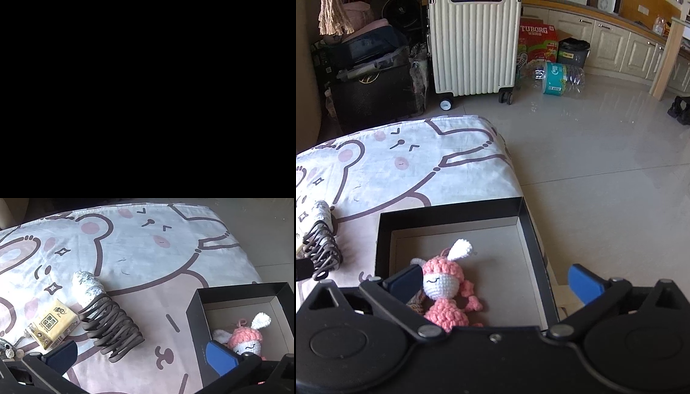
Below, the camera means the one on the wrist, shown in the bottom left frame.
Width-wise, the foil-wrapped roll located at [87, 286] comes in at six centimetres.
From the viewpoint of this photo, the bear-print cloth located at [142, 252] is forty centimetres away.
The distance between the lens and the yellow tissue pack located at [53, 323] is twenty-eight centimetres.
